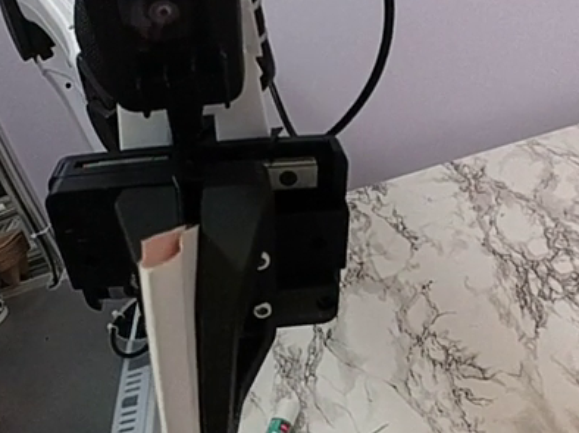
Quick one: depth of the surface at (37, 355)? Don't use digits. sixty centimetres
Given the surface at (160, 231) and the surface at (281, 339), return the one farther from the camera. the surface at (281, 339)
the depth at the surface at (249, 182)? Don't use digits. fifteen centimetres
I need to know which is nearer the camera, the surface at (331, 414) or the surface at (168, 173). the surface at (168, 173)
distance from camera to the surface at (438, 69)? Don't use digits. seventy-three centimetres
